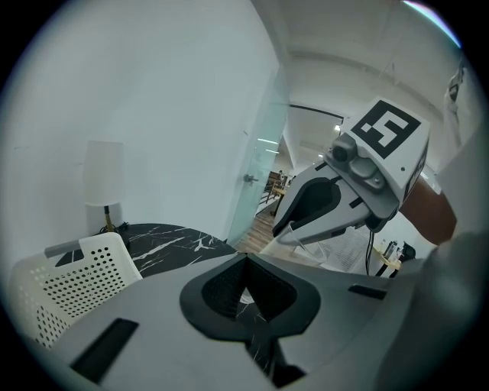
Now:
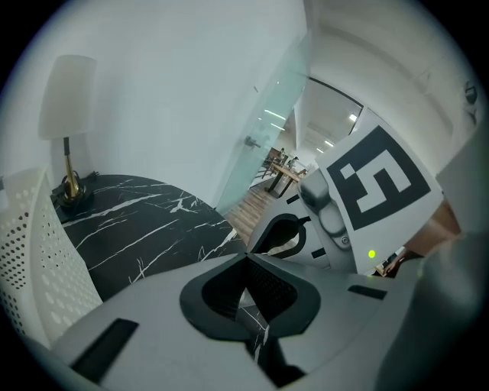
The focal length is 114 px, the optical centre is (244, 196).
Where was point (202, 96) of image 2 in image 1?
[203, 152]
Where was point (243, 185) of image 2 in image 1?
[248, 215]
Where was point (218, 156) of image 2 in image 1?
[223, 195]
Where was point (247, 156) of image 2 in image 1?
[248, 190]
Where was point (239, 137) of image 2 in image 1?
[239, 175]
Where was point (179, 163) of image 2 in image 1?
[192, 207]
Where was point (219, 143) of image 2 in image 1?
[223, 185]
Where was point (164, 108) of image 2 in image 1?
[176, 167]
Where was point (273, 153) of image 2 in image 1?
[272, 178]
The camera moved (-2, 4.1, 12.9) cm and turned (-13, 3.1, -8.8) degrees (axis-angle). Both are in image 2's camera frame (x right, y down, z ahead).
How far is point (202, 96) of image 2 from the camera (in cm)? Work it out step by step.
In image 1: (203, 152)
Lens distortion: too large to triangulate
Estimated depth ≈ 45.4 cm
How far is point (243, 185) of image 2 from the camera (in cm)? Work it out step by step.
In image 1: (248, 215)
Lens distortion: small
Without the rotation = (248, 215) rotated by (13, -3.1, 8.8) degrees = (241, 189)
Parallax in y = 189 - 185 = 4 px, too small to triangulate
Estimated depth ≈ 148.2 cm
